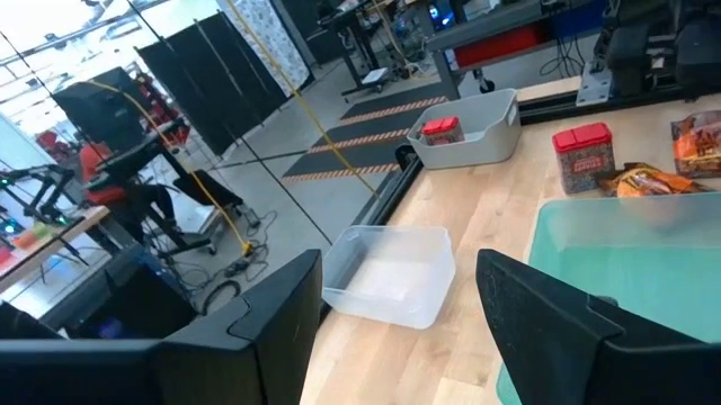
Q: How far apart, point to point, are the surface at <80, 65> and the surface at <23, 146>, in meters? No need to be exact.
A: 1.37 m
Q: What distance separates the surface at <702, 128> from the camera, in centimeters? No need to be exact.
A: 44 cm
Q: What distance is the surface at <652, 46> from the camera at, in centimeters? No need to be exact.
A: 52 cm
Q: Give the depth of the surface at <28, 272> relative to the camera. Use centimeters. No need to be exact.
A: 197 cm
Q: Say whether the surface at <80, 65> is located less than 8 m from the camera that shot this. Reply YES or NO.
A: YES
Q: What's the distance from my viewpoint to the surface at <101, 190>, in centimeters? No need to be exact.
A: 293 cm
